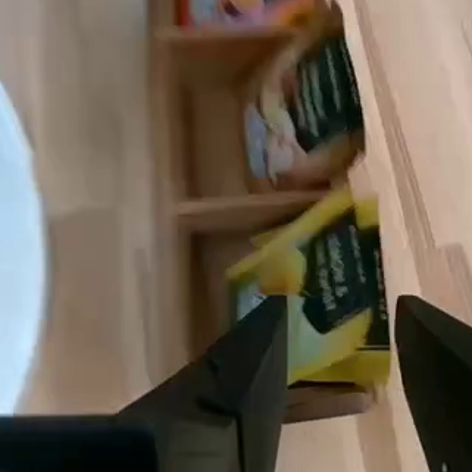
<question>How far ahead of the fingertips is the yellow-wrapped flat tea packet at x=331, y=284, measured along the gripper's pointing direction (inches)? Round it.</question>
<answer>2 in</answer>
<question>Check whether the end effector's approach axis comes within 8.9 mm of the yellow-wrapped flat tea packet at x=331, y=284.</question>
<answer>No</answer>
